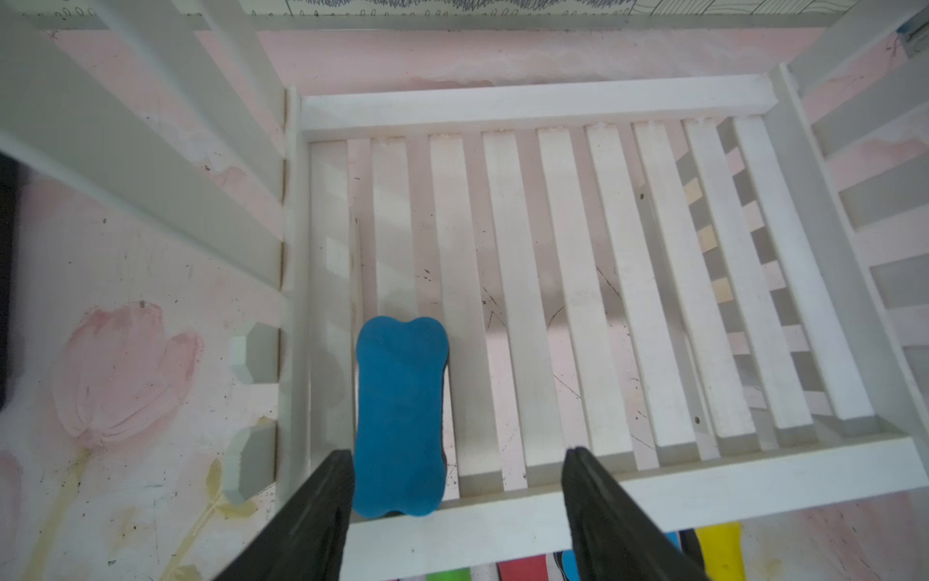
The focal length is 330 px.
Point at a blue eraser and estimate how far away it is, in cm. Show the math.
Position in the image: (401, 352)
Edge pixels: (358, 416), (441, 418)
Apparent span = √((441 − 358)² + (418 − 416)²) = 83 px
True span ≈ 3.2 cm
Distance from the camera = focal length × true span / apparent span = 330 × 3.2 / 83 = 12.7 cm
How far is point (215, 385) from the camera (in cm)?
26.8
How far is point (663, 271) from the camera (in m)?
0.179
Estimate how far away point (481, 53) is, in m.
0.365
